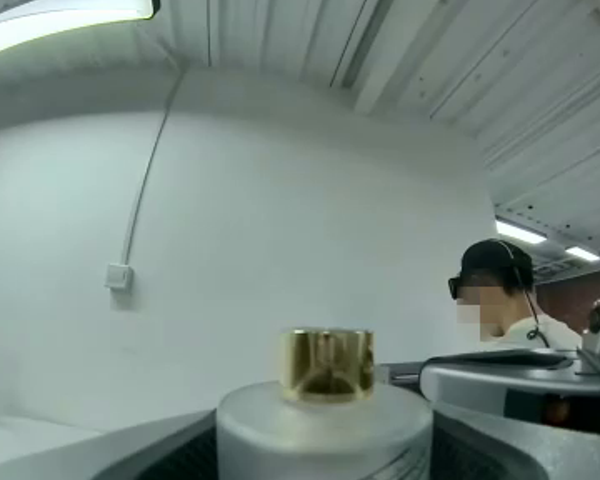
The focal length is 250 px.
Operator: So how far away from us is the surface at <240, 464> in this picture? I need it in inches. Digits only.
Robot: 2.1
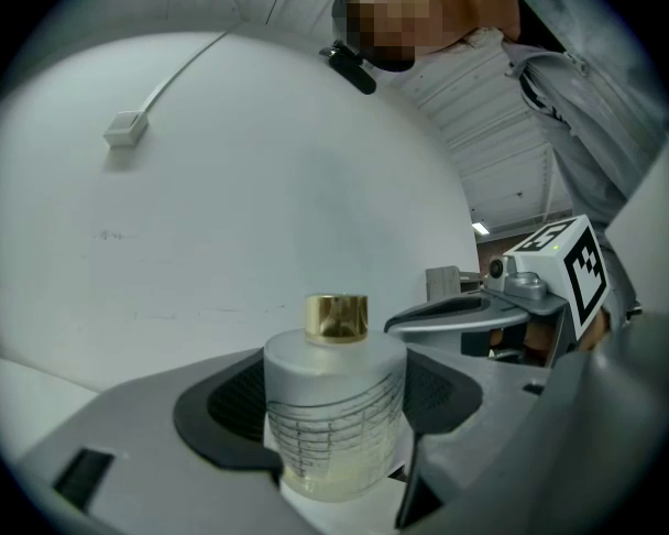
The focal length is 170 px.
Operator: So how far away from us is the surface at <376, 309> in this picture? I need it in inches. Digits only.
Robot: 18.1
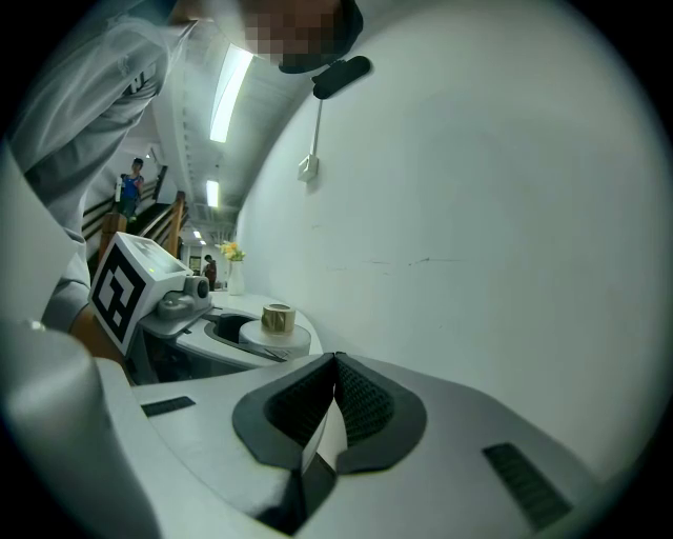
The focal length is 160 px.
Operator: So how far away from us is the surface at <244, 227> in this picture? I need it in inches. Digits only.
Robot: 85.4
